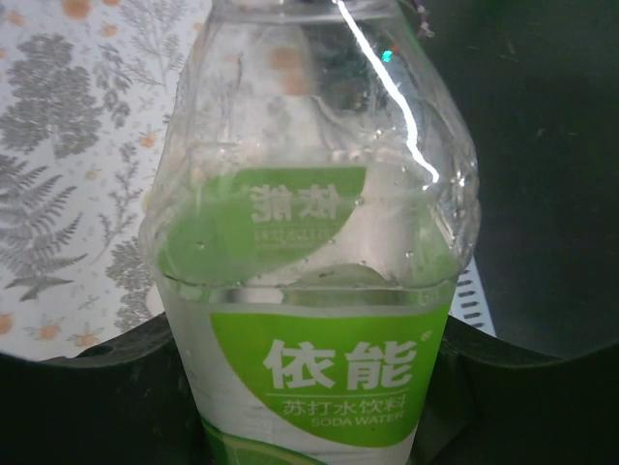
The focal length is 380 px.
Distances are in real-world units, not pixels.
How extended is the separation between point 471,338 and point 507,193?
38.6 cm

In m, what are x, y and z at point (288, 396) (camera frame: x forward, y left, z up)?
(0.070, 0.003, -0.030)

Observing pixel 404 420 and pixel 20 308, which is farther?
pixel 20 308

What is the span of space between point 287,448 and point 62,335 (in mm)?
356

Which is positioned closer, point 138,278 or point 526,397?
point 526,397

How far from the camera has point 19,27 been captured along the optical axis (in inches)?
16.54

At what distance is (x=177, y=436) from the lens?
79mm

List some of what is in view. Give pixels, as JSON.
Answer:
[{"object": "short green bottle", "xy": [320, 291]}]

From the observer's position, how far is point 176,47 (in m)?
0.429

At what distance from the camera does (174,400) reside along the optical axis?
0.078m

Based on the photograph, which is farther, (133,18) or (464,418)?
(133,18)

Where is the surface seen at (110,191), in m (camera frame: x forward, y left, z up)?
(0.384, 0.199, 0.043)

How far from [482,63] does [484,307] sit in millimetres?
291

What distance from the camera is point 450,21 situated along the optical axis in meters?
0.466

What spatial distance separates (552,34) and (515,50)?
5.9cm

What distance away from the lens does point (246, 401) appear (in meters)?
0.073

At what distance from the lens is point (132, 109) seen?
0.407 metres

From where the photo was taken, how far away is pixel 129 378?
0.062 m
